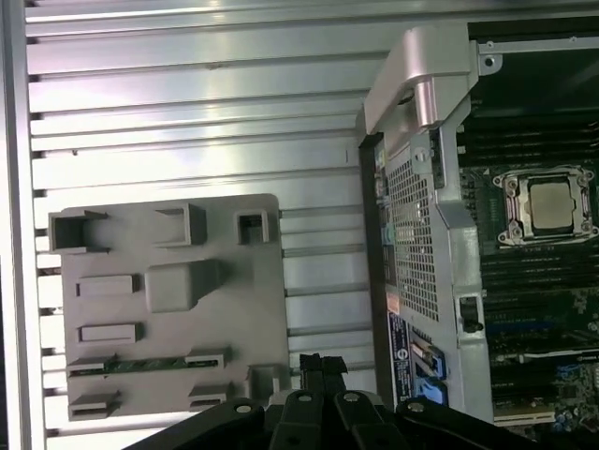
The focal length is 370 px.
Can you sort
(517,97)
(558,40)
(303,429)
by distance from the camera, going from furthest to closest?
(517,97) > (558,40) > (303,429)

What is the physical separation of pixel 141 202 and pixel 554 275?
1.354 ft

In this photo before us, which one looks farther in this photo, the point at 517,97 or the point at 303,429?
the point at 517,97

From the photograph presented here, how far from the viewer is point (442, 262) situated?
0.719ft

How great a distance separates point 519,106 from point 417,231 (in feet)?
0.641

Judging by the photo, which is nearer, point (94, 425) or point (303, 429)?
point (303, 429)

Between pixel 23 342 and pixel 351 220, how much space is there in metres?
0.352

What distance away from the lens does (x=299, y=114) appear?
1.249 ft

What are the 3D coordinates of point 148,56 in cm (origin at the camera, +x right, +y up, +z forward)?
(-15.5, 18.0, 38.1)

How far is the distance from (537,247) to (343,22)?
0.988 ft

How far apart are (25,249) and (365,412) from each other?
0.395 meters

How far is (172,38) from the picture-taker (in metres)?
0.382

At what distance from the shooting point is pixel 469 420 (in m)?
0.106

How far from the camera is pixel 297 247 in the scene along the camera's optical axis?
1.232ft

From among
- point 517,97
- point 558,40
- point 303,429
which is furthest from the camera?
point 517,97

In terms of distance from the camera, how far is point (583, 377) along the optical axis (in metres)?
0.358

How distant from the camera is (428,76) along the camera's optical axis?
8.46 inches

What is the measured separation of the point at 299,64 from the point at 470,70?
210 mm

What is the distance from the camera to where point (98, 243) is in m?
0.365

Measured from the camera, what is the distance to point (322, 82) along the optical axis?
15.04 inches

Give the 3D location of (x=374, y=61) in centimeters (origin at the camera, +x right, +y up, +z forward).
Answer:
(8.0, 17.5, 38.3)

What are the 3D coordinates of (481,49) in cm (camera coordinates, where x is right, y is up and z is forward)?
(10.7, 10.6, 21.5)

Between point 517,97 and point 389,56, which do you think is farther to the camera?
point 517,97
